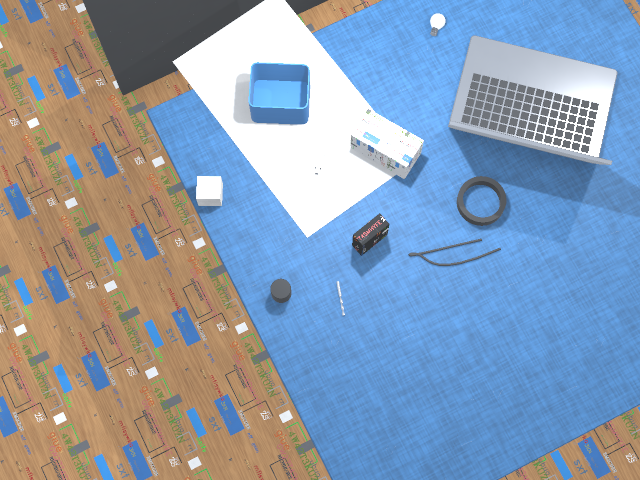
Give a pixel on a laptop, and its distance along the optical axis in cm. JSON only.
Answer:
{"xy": [534, 99], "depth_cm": 242.8}

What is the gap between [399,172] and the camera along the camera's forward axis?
2.38m

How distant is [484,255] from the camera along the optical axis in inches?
92.42

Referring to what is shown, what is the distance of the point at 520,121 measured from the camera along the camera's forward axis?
95.09 inches

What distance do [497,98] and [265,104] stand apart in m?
0.47

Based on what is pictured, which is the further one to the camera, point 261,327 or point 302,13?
point 302,13

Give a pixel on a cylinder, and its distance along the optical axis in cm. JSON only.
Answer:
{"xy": [281, 290], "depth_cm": 229.6}

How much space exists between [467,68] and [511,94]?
0.346ft

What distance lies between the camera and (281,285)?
229.8cm

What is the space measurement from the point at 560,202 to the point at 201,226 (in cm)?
103.4

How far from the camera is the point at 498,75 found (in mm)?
2444

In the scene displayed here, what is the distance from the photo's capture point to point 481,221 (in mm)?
2346

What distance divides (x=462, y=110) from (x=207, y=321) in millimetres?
929

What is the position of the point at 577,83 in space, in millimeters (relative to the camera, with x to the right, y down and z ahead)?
(529, -322, 2439)

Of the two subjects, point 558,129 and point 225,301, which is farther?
point 225,301

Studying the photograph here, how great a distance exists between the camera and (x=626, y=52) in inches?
97.25

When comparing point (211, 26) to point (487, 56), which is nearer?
point (487, 56)

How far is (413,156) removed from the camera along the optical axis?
232.9 cm

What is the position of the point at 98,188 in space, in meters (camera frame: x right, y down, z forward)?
(-0.575, -0.134, 3.081)
